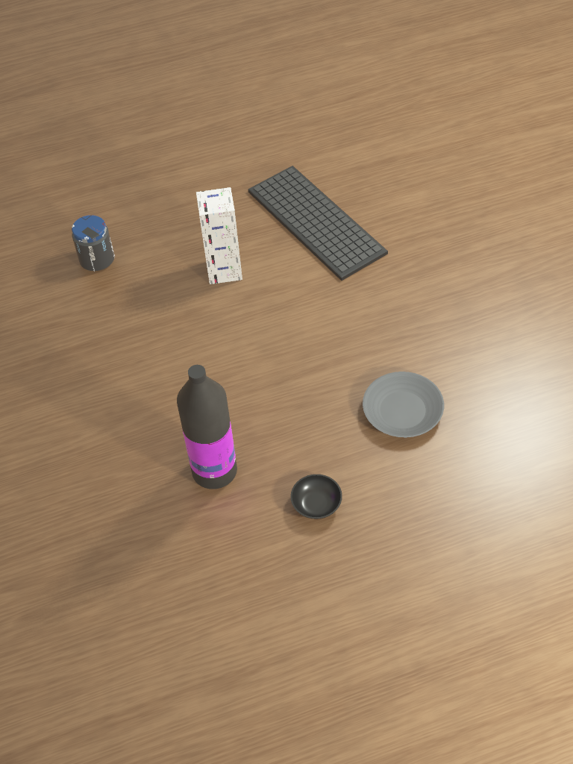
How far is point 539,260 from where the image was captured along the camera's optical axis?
7.800 feet

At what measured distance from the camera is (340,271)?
2.364 metres

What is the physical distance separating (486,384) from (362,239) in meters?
0.464

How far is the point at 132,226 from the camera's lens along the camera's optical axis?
8.189 ft

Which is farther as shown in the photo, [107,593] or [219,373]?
[219,373]

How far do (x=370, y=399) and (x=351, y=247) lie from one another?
41.9 centimetres

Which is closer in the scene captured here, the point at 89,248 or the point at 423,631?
the point at 423,631

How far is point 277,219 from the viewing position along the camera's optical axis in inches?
97.72

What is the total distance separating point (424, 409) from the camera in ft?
7.035

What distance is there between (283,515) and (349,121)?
1125mm

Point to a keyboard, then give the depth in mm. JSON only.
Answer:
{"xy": [318, 222], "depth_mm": 2453}

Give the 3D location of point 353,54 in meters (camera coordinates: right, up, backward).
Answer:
(0.176, 0.861, -2.844)

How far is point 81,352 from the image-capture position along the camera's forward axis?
2.277m

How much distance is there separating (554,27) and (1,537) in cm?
195.0

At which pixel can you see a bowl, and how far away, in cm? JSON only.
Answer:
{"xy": [316, 496], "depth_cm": 203.6}

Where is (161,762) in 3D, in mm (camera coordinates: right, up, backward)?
(-203, -616, -1753)

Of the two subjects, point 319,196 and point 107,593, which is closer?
point 107,593

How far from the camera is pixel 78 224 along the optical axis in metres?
2.357

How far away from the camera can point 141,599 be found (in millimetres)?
1929
